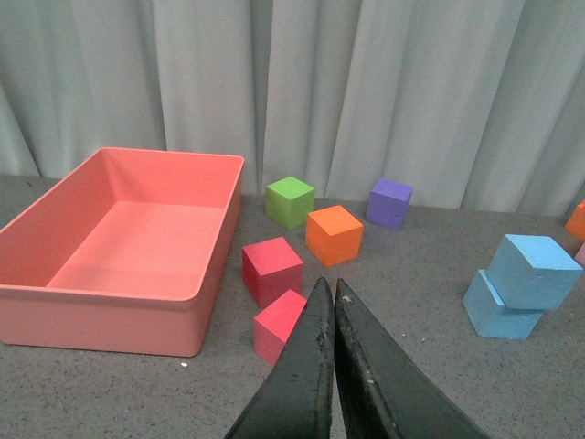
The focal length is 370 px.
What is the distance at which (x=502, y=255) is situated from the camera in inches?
16.88

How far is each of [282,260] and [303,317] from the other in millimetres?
380

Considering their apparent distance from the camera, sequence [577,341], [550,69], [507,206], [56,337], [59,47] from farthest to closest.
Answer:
[507,206], [59,47], [550,69], [577,341], [56,337]

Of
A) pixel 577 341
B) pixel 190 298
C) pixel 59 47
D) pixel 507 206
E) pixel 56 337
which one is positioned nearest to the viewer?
pixel 190 298

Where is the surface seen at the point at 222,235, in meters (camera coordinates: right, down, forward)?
(-0.088, 0.013, 0.463)

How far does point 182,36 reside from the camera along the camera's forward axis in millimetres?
572

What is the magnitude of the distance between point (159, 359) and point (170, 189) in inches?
12.87

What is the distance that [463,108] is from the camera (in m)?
0.600

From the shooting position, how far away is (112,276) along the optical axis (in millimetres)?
500

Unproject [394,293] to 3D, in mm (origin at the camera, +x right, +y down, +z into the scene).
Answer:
(143, 95, 509)

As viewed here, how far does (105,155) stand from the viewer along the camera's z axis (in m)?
0.607

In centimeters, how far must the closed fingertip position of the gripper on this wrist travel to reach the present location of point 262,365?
33.2

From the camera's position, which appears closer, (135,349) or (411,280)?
(135,349)

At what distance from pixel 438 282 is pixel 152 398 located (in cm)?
40.4

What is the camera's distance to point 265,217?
65.0cm

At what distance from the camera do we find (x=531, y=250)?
0.399 metres

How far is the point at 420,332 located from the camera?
1.488 ft

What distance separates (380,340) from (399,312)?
1.422ft

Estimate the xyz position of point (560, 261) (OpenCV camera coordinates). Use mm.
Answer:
(288, 39, 387)

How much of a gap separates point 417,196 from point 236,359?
0.474 meters

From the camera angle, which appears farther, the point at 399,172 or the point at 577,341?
the point at 399,172

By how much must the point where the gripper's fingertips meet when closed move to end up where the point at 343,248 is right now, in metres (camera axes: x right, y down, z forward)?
(0.066, 0.016, 0.439)

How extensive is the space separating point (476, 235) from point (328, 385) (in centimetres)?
66.0

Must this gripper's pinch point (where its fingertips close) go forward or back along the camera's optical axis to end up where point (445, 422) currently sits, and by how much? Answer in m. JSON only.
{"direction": "back", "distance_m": 0.045}

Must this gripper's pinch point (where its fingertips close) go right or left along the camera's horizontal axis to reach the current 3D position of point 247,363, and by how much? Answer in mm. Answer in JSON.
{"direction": "left", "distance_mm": 60}

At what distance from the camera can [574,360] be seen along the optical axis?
1.419 feet
